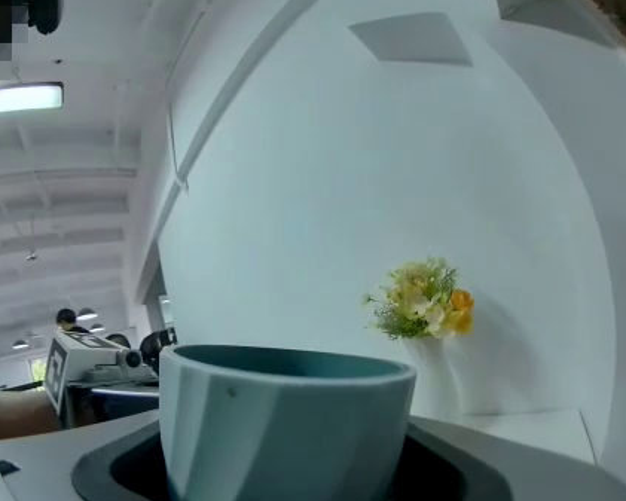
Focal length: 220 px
At what distance from the camera does the cup seen at (284, 477) appear? Report lengths in m. Answer in JSON. -> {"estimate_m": 0.05}
At what distance from the camera does the point at (354, 185) appear? Report lengths in m. Answer in JSON. -> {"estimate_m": 0.58}
At what distance from the camera does the point at (436, 167) appear? Report lengths in m. Answer in JSON. -> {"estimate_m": 0.45}
At what distance from the camera does the point at (275, 409) appear? Report lengths in m. Answer in JSON. -> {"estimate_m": 0.05}
At what distance from the camera does the point at (75, 277) appear? Report lengths in m. Answer in JSON. -> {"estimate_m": 3.08}
At what distance from the camera does the point at (113, 210) appear? Report lengths in m. Answer in JSON. -> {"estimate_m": 2.80}
